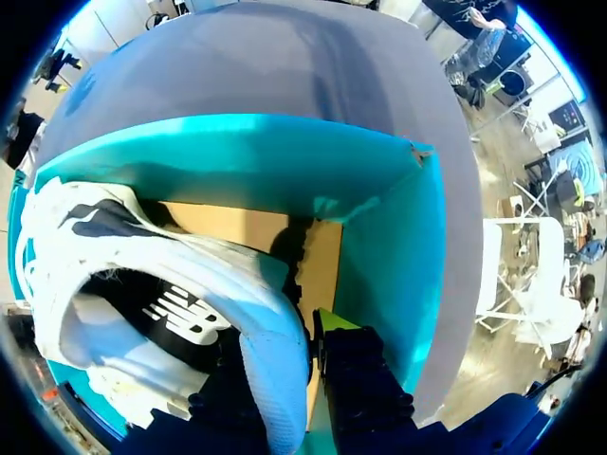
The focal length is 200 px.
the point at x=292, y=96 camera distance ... 21.6 centimetres
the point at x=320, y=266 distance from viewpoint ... 19.2 centimetres
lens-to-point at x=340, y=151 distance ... 7.2 centimetres
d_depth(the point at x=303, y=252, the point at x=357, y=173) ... 10.4 centimetres
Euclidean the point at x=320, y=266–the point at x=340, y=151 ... 13.6 centimetres
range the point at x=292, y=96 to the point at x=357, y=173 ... 20.0 centimetres
